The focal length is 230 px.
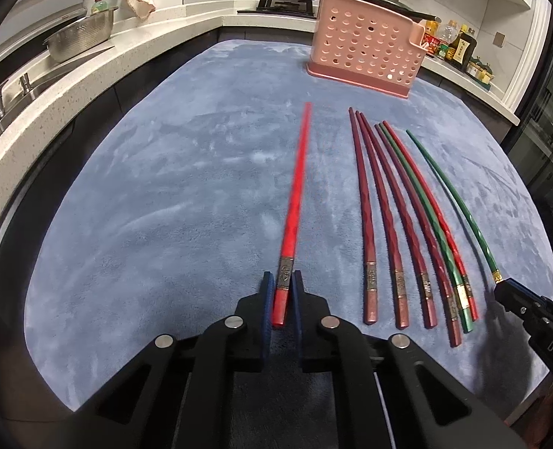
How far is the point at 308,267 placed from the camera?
139 millimetres

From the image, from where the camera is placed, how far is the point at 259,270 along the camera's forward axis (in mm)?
135

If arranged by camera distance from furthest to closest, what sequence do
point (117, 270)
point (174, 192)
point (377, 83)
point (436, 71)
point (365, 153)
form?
point (436, 71) > point (377, 83) > point (365, 153) > point (174, 192) > point (117, 270)

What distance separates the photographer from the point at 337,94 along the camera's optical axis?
0.897 ft

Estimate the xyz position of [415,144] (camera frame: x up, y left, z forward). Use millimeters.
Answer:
(97, -169, 229)

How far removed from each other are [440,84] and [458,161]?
65.6 centimetres

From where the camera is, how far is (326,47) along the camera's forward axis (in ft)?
0.857

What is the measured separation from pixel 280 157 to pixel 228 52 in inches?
13.25

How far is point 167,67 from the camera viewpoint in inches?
14.13

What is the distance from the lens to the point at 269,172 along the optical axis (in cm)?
17.8

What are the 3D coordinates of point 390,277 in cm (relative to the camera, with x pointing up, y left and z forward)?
(-3.7, -7.7, 13.8)

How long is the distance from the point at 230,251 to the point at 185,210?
4.5 cm

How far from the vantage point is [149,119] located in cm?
21.4

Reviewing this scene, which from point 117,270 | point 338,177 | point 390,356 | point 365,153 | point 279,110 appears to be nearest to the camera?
point 390,356

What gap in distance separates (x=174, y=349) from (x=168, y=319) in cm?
5.7

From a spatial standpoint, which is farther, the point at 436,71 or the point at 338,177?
the point at 436,71

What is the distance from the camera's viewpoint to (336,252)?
14.6 centimetres

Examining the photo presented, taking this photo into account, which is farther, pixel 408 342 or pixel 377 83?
pixel 377 83

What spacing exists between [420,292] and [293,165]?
0.139 meters

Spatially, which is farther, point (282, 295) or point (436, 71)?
point (436, 71)

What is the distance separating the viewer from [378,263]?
0.144 m

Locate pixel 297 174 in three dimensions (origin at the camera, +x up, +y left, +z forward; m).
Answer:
(0.040, -0.017, 0.179)

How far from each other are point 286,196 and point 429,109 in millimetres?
357
